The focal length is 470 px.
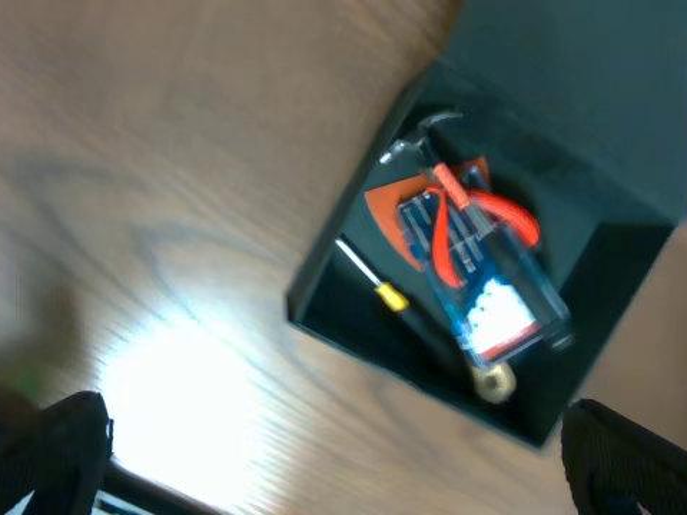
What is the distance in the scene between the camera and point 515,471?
399mm

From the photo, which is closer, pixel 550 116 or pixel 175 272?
pixel 550 116

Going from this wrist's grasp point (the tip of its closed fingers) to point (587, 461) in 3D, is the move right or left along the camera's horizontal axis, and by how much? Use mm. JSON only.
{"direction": "right", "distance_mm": 48}

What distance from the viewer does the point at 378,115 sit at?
34.9 centimetres

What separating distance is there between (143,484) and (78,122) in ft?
0.898

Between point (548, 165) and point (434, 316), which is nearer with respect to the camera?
point (548, 165)

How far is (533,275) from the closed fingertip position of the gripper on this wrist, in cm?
23.1

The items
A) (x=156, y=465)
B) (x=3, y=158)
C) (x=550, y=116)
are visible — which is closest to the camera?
(x=550, y=116)

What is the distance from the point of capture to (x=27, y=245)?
0.325 metres

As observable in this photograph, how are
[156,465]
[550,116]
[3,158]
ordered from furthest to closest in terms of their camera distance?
1. [156,465]
2. [3,158]
3. [550,116]

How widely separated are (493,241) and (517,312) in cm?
6.2

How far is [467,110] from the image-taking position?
31.5cm

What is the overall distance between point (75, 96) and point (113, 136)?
0.120 feet

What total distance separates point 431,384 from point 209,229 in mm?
195

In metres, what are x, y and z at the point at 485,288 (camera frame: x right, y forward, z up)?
(0.098, 0.323, -0.021)

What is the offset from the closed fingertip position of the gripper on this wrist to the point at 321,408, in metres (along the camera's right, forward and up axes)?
(-0.016, 0.273, -0.086)

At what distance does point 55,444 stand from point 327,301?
28.1 cm

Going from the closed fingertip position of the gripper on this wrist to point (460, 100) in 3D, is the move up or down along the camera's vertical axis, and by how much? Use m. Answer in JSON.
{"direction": "up", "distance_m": 0.137}

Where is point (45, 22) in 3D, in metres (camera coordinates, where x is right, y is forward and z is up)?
(-0.203, 0.311, 0.160)

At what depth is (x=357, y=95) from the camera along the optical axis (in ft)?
1.132

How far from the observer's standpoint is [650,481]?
70 millimetres

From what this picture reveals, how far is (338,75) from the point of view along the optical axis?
0.342 m

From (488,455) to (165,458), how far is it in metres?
0.264

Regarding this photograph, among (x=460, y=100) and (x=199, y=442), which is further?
(x=199, y=442)

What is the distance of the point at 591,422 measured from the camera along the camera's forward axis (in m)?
0.086

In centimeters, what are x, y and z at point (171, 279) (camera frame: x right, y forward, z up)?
(-12.7, 34.1, -1.6)

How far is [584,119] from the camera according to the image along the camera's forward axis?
299 millimetres
